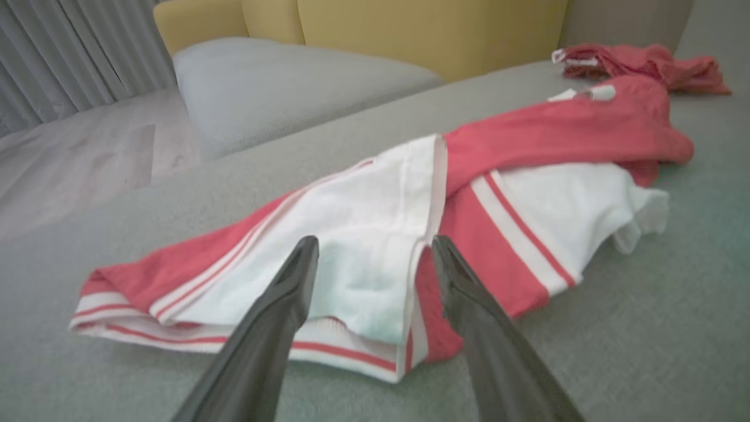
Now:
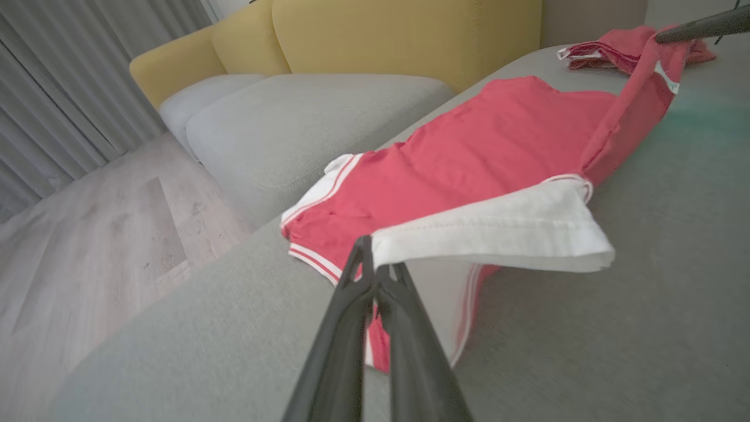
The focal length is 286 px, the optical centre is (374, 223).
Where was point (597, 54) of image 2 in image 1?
[594, 60]
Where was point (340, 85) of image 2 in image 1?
[337, 60]
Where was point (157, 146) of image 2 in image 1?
[167, 95]
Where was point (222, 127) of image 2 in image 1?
[209, 79]
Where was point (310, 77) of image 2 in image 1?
[316, 50]
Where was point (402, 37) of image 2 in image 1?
[411, 23]
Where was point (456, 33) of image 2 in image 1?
[463, 26]
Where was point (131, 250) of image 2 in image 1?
[101, 188]
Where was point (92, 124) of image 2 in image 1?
[108, 60]
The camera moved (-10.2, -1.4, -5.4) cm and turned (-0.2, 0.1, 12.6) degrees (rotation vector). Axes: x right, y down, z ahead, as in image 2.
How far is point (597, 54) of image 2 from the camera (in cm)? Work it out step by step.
Match in image 1: (594, 60)
Lens distortion: too large to triangulate
Depth ≈ 40.4 cm
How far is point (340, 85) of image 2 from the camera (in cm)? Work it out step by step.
Match in image 1: (337, 60)
Lens distortion: small
Without the rotation = (337, 60) rotated by (0.2, -0.1, -12.6) degrees = (302, 71)
Disparity in x = 302 − 340 = -38 px
Pixels from centre = 302 − 374 = -72 px
Depth = (focal length × move right − pixels from centre × move ahead) / disparity = (286 × (-10.2) − (-72) × (-5.4)) / (-38) = (-2917.2 − 388.8) / (-38) = -3306 / (-38) = 87.0 cm
